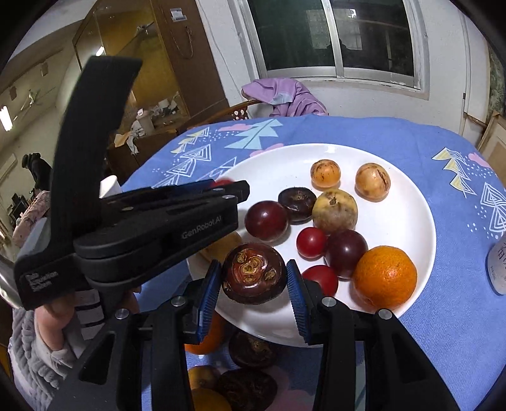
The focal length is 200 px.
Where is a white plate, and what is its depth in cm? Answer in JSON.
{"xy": [401, 221], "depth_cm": 16.5}
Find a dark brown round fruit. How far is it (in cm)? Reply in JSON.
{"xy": [253, 271], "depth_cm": 11.0}
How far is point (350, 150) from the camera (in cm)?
23.3
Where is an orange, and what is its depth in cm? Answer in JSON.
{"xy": [383, 279], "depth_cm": 9.3}
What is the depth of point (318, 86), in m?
0.964
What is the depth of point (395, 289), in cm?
8.8
